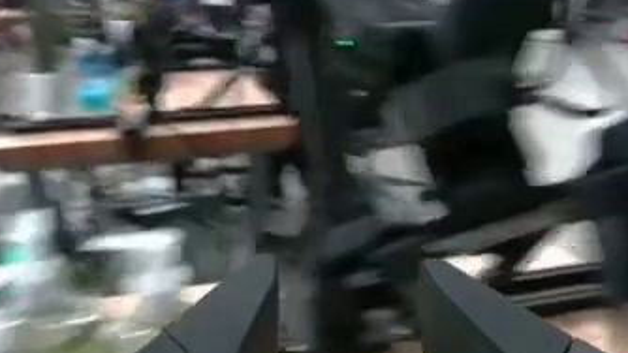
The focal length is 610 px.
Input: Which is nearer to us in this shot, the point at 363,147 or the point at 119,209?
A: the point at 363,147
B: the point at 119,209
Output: A
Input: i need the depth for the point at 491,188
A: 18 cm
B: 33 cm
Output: B
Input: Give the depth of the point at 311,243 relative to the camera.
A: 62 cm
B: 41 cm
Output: A
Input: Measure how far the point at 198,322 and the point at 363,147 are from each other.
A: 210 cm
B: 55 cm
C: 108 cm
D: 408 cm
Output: B
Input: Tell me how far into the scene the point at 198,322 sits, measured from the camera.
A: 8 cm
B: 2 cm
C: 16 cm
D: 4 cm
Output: A
